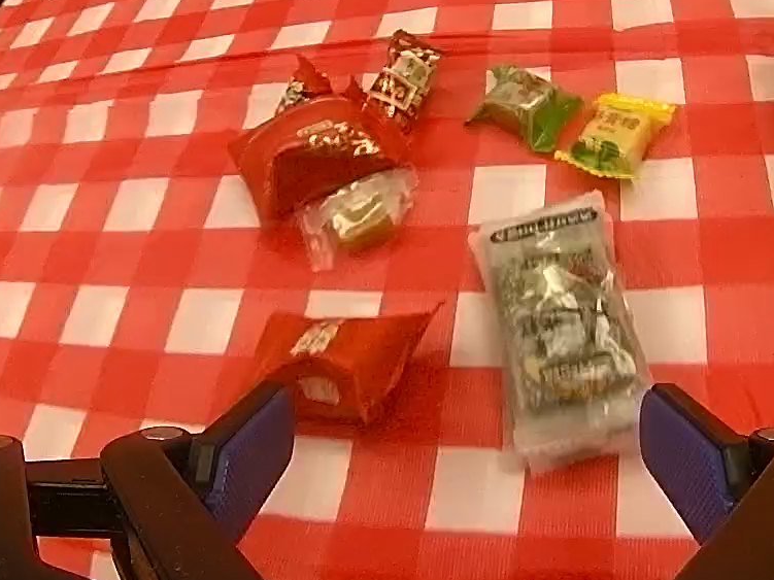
Prompt: Does the snack bag at <574, 366> stretch wider than 0.071 metres?
(1) Yes
(2) No
Response: (2) No

Prompt: The red packet at <340, 366> and the snack bag at <574, 366>: distance?
(1) 0.03 metres
(2) 0.07 metres
Response: (2) 0.07 metres

